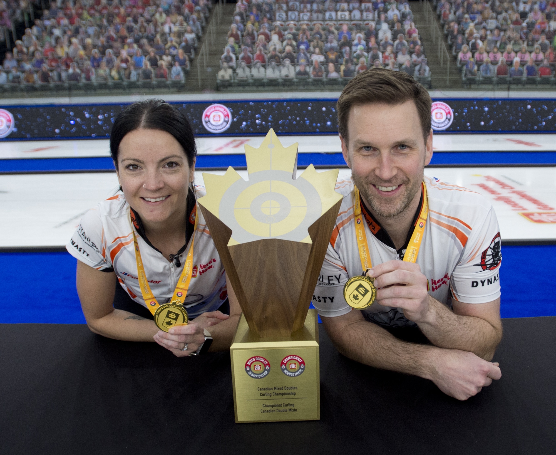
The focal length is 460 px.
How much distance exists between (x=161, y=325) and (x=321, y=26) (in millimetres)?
14553

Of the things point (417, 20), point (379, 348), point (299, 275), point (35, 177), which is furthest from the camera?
point (417, 20)

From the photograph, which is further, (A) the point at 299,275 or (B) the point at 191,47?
(B) the point at 191,47

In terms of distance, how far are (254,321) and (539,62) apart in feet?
42.6

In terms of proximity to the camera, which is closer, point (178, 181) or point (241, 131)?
point (178, 181)

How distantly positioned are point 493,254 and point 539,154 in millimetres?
7619

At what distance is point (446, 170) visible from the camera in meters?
6.84

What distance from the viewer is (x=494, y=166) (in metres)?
6.94

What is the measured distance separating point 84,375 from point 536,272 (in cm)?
318

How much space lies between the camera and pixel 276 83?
11.8 metres

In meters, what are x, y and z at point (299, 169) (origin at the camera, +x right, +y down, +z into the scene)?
(0.30, -0.83, 6.63)

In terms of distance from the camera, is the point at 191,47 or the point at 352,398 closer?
the point at 352,398

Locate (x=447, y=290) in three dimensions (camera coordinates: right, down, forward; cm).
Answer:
(66, 25, 180)

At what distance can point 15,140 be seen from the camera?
444 inches

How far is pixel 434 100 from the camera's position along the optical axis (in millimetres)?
10750

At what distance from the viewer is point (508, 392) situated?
1239mm

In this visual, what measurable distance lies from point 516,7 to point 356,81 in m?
16.8

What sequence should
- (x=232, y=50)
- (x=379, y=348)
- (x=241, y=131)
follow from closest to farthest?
(x=379, y=348) → (x=241, y=131) → (x=232, y=50)

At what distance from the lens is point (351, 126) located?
5.12ft

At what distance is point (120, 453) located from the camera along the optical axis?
1.07 meters

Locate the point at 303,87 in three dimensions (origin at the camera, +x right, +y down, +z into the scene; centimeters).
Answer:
(66, -357, 1174)

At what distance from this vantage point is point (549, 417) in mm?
1143

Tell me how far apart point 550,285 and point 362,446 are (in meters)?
2.68
